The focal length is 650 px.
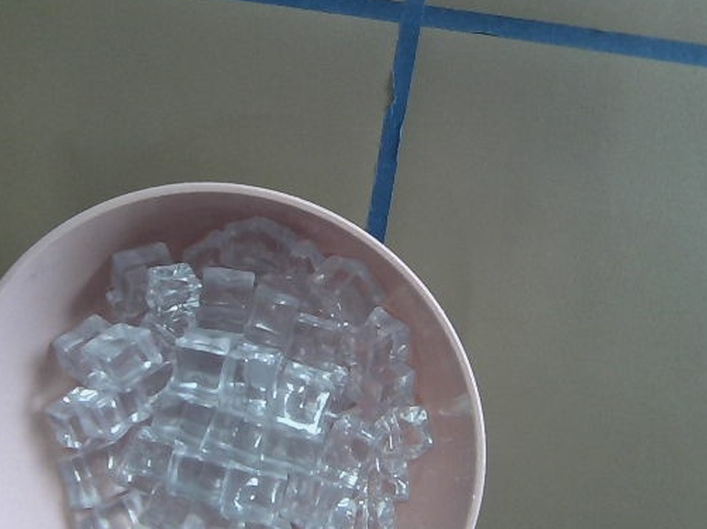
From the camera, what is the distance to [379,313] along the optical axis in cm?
28.9

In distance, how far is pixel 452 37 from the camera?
323 millimetres

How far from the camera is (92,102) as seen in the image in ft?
1.079

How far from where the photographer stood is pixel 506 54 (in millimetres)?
323

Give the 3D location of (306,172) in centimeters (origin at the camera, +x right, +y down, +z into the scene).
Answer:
(-2.4, -4.7, 33.0)

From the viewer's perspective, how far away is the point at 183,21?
325 mm

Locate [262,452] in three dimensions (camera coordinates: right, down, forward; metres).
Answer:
(-0.039, 0.081, 0.279)

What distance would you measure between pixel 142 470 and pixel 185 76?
0.192 metres

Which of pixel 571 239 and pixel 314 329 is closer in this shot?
pixel 314 329

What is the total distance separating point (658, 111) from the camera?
32.5cm

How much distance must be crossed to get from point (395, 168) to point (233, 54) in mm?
99

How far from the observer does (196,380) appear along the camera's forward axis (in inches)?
10.93

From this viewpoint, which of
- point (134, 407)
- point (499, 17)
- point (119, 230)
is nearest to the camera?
point (119, 230)

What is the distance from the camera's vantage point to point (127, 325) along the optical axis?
11.18 inches

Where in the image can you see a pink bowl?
(0,360)

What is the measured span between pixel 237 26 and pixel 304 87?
45 mm

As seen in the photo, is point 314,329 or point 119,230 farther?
point 314,329

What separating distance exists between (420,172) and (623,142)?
0.329 feet
